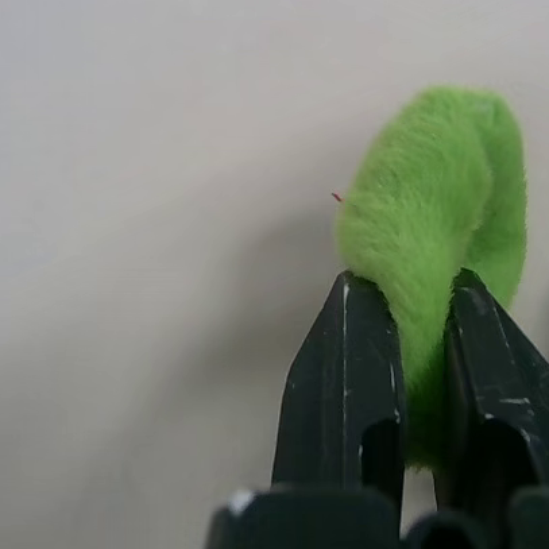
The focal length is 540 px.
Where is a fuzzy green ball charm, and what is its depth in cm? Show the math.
Pixel: (444, 205)
Edges: (431, 88), (431, 467)
Size in pixels = 467 - 88 = 379 px
Physical size ≈ 6.1 cm
Depth = focal length * physical size / size in pixels = 540 * 6.1 / 379 = 8.7 cm
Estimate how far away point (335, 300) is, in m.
0.08
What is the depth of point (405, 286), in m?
0.07
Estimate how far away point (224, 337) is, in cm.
12.9
